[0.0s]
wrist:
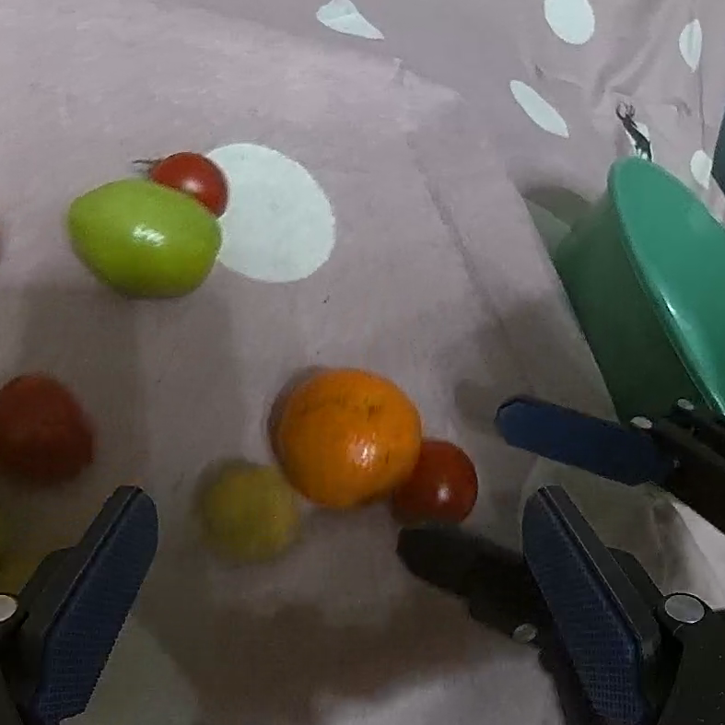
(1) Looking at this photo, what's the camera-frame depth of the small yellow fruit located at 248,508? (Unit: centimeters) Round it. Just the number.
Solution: 14
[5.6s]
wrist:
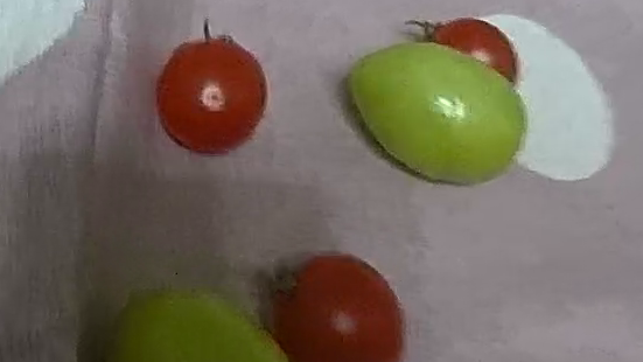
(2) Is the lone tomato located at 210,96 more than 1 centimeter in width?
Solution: Yes.
